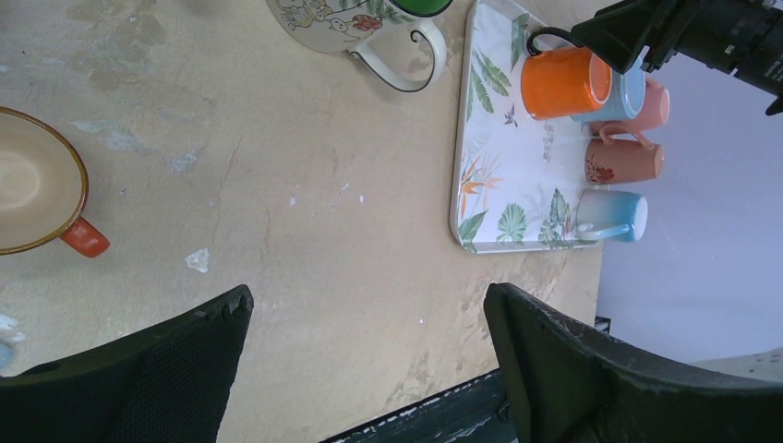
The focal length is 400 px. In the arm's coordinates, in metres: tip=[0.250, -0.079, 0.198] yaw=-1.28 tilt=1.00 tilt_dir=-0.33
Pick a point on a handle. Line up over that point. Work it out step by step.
Handle: pixel (82, 237)
Spot straight below the gripper: (211, 244)
Gap right in the picture: about -0.077 m
Gap up in the picture: about 0.014 m
Picture right, in the arm's axes = (cos(yaw), sin(yaw)) = (cos(-1.28), sin(-1.28)) = (0.287, -0.958)
Picture up, in the arm's axes = (-sin(yaw), cos(yaw)) = (0.958, 0.287)
Move = gap right * picture right + gap up * picture up = -0.077 * (0.287, -0.958) + 0.014 * (0.958, 0.287) = (-0.009, 0.078) m
New position = tip + move = (0.250, -0.079) + (-0.009, 0.078) = (0.241, -0.001) m
Length of the move = sqrt((-0.009)^2 + 0.078^2) = 0.079 m
Already lined up (within 0.02 m)? 0.079 >= 0.02, so no
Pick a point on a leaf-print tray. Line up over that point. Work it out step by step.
Leaf-print tray: pixel (520, 184)
Spot straight below the gripper: (211, 244)
Gap right in the picture: about 0.404 m
Gap up in the picture: about 0.053 m
Picture right, in the arm's axes = (cos(yaw), sin(yaw)) = (cos(-1.28), sin(-1.28)) = (0.287, -0.958)
Picture up, in the arm's axes = (-sin(yaw), cos(yaw)) = (0.958, 0.287)
Move = gap right * picture right + gap up * picture up = 0.404 * (0.287, -0.958) + 0.053 * (0.958, 0.287) = (0.167, -0.372) m
New position = tip + move = (0.250, -0.079) + (0.167, -0.372) = (0.417, -0.451) m
Length of the move = sqrt(0.167^2 + (-0.372)^2) = 0.408 m
Already lined up (within 0.02 m)? 0.408 >= 0.02, so no
